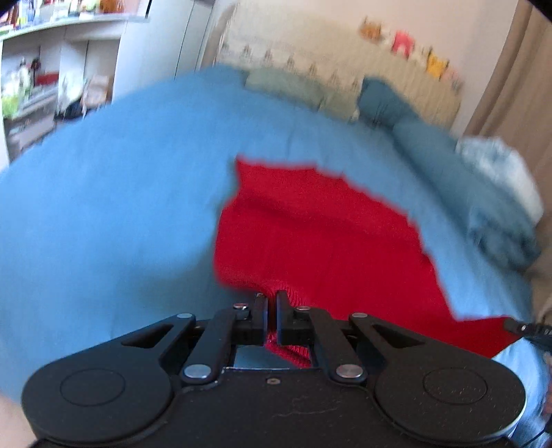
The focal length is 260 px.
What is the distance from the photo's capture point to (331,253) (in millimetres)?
392

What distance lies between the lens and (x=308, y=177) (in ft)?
1.850

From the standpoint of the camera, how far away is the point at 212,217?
0.377m

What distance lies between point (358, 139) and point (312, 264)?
0.859 m

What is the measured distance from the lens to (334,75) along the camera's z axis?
140.0 centimetres

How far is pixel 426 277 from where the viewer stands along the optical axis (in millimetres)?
421

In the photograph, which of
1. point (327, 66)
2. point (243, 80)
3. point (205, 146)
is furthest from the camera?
point (327, 66)

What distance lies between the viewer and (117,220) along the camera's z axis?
30.7cm

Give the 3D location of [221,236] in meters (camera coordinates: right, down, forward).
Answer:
(-0.074, 0.000, 0.350)

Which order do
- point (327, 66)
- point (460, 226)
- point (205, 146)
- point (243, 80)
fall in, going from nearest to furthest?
point (205, 146), point (460, 226), point (243, 80), point (327, 66)

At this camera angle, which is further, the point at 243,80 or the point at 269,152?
the point at 243,80

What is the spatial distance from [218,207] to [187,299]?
177 millimetres

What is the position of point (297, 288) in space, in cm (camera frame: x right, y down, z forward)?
(3.0, 6.6, 32.3)

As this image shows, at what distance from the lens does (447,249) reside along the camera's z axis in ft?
1.847

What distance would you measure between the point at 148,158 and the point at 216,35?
1.568 meters

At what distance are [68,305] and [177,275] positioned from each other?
0.140 m

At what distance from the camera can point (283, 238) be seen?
385 millimetres

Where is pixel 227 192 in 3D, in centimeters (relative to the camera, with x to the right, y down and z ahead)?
(-8.2, -7.8, 43.7)

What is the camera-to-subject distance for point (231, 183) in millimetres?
460

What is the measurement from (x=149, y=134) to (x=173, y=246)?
1.146 feet

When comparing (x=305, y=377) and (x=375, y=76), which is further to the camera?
(x=375, y=76)

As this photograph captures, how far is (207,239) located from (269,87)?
112.4cm

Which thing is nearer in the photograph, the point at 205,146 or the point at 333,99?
the point at 205,146
